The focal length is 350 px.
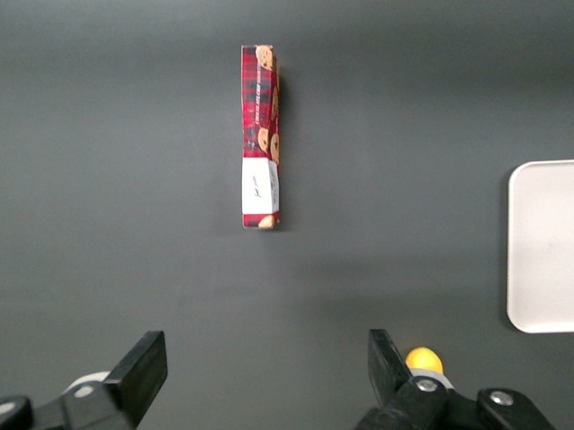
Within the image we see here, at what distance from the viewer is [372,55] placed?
519 millimetres

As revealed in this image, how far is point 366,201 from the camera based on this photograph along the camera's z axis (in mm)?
541

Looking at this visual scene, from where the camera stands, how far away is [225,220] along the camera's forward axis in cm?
54.1

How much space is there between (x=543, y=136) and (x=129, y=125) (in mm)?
627

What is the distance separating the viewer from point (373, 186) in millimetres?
538

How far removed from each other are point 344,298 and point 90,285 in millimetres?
409

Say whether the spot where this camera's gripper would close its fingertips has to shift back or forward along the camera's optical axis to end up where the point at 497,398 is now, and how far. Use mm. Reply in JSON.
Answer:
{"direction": "back", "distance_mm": 70}

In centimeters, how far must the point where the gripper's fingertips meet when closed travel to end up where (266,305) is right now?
40.4

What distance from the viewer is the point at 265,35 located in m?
0.519

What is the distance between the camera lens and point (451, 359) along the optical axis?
559mm

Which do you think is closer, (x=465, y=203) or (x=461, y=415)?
(x=461, y=415)

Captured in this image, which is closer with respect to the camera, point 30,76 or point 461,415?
point 461,415

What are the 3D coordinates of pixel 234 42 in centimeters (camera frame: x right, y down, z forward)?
(-8.2, -26.5, 51.8)

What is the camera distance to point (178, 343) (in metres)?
0.563

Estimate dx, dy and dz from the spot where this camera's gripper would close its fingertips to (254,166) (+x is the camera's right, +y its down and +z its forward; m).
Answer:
(-0.035, -0.124, 0.301)

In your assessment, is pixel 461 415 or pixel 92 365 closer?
pixel 461 415

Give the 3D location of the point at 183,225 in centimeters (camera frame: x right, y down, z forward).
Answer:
(-16.5, 0.9, 54.2)

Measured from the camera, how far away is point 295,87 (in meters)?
0.526

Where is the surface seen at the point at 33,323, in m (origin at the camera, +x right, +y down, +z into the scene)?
(-0.418, 0.171, 0.565)

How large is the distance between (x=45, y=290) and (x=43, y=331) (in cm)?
7.0

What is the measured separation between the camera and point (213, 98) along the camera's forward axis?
0.524 m

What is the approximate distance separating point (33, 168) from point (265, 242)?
37.8cm

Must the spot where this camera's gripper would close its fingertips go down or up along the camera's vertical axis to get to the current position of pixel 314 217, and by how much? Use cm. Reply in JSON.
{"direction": "up", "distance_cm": 5.6}

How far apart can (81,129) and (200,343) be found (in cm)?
38.4

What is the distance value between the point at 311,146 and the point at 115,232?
0.336 metres
